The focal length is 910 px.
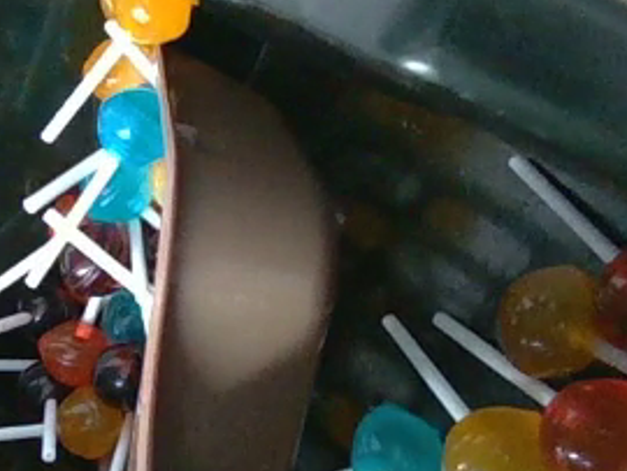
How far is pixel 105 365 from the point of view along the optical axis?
177 millimetres

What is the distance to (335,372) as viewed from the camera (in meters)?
0.169

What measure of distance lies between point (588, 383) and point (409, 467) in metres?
0.031

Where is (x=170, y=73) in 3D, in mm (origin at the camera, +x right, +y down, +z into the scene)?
(-23, -26, 145)

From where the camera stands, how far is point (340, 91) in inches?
7.28

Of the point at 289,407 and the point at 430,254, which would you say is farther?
the point at 430,254

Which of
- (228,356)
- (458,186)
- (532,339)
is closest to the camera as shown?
(228,356)

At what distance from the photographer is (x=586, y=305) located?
12.7 cm

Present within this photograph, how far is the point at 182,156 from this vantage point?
0.114 metres

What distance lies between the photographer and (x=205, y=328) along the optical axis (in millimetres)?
106

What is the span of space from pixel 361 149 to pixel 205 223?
0.244 feet

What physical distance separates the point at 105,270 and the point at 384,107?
0.207 ft

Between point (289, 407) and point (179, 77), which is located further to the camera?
point (179, 77)

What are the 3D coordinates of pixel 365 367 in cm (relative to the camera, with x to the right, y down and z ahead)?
(0.9, 2.4, 16.4)

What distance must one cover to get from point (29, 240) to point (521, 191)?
0.106 m

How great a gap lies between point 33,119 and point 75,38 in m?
0.019

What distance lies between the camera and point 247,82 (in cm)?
18.1

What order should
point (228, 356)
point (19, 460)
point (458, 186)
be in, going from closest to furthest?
1. point (228, 356)
2. point (458, 186)
3. point (19, 460)

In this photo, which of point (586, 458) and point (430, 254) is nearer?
point (586, 458)

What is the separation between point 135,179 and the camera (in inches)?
6.44

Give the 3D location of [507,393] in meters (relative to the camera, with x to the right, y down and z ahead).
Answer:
(0.028, 0.024, 0.141)

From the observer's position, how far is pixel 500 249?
0.487 ft
